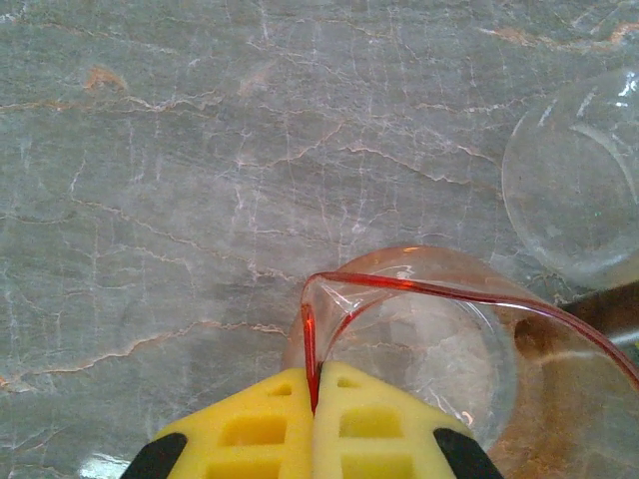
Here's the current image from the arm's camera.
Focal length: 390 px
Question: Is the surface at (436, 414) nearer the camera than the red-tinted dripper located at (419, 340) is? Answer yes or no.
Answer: Yes

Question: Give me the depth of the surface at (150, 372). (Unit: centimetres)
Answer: 18.2 centimetres

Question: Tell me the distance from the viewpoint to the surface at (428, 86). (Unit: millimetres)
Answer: 227 millimetres

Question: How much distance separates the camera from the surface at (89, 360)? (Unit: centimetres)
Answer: 17.9 centimetres

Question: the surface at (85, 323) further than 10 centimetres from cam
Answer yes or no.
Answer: Yes

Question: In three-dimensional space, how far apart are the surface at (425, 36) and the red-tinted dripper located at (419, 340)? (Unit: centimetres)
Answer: 17.6 centimetres

